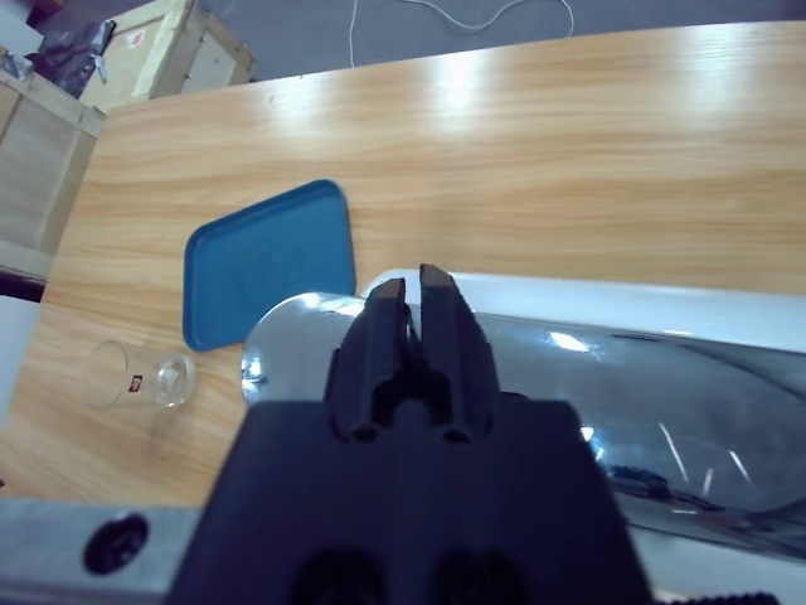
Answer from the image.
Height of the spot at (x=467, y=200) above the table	0.0 centimetres
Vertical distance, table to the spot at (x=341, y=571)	28.5 centimetres
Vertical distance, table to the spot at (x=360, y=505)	28.1 centimetres
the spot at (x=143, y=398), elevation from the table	3.4 centimetres
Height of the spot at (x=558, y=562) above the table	27.9 centimetres
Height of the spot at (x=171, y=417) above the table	0.0 centimetres
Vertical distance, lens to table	32.7 centimetres
